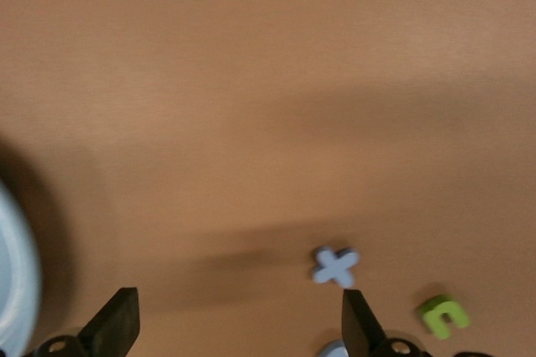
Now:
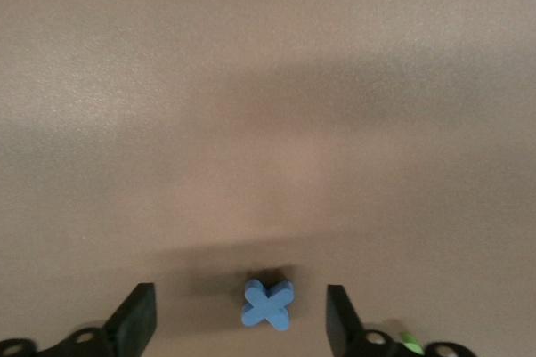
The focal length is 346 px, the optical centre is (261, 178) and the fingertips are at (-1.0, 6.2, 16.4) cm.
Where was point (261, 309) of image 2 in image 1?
[331, 268]
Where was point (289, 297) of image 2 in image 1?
[354, 259]
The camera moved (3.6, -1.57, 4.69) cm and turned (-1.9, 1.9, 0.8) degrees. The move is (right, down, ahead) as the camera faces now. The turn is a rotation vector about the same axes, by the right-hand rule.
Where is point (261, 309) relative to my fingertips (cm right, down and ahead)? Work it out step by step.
In image 1: (331, 268)
Lens distortion: small
Corrected for the turn = (331, 268) rotated by (1.9, -1.9, -0.8) degrees = (320, 254)
Disparity in x = 320 - 261 = 59 px
Pixels from centre = 320 - 261 = 59 px
Depth = (focal length * move right - pixels from centre * move ahead) / disparity = (346 * 3.6 - 59 * 4.69) / 59 = (1245.6 - 276.71) / 59 = 968.89 / 59 = 16.4 cm
Right of the camera = (x - centre x) * depth / focal length = (261 - 261) * 16.4 / 346 = 0.0 cm
Down from the camera = (y - centre y) * depth / focal length = (309 - 178) * 16.4 / 346 = 6.2 cm
From the fingertips = (right, down, depth) - fingertips = (0.0, 6.2, 16.4) - (-1.0, 6.2, 16.4) = (1.0, 0.0, 0.0) cm
Between the fingers? yes
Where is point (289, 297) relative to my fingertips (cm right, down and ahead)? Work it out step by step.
In image 1: (354, 259)
Lens distortion: small
Corrected for the turn = (354, 259) rotated by (1.9, -1.9, -0.8) degrees = (342, 245)
Disparity in x = 342 - 289 = 53 px
Pixels from centre = 342 - 261 = 81 px
Depth = (focal length * move right - pixels from centre * move ahead) / disparity = (346 * 3.6 - 81 * 4.69) / 53 = (1245.6 - 379.89) / 53 = 865.71 / 53 = 16.3 cm
Right of the camera = (x - centre x) * depth / focal length = (289 - 261) * 16.3 / 346 = 1.3 cm
Down from the camera = (y - centre y) * depth / focal length = (297 - 178) * 16.3 / 346 = 5.6 cm
From the fingertips = (right, down, depth) - fingertips = (1.3, 5.6, 16.3) - (-1.0, 6.2, 16.4) = (2.3, -0.6, -0.1) cm
Between the fingers? maybe
